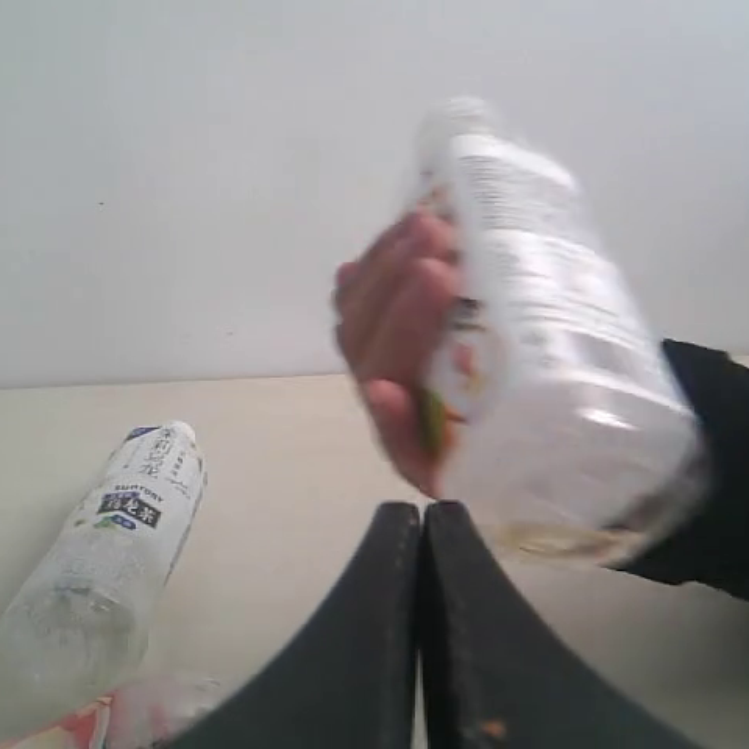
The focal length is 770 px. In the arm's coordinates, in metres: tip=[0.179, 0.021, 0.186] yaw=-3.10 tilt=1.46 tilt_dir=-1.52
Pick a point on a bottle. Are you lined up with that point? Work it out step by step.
Bottle: at (74, 624)
Going straight down, the gripper lands: below the image
Error right in the image ~ -0.169 m
Error up in the image ~ 0.177 m
Image right, in the arm's axes = (cos(yaw), sin(yaw)) = (cos(-3.10), sin(-3.10)) = (-0.999, -0.042)
Image up, in the arm's axes = (-sin(yaw), cos(yaw)) = (0.042, -0.999)
Move = error right * image right + error up * image up = -0.169 * (-0.999, -0.042) + 0.177 * (0.042, -0.999) = (0.176, -0.170) m
New position = tip + move = (0.179, 0.021) + (0.176, -0.170) = (0.355, -0.149) m
Distance to move = sqrt(0.176**2 + (-0.170)**2) = 0.245 m
Lined up (within 0.02 m)? 0.245 >= 0.02, so no
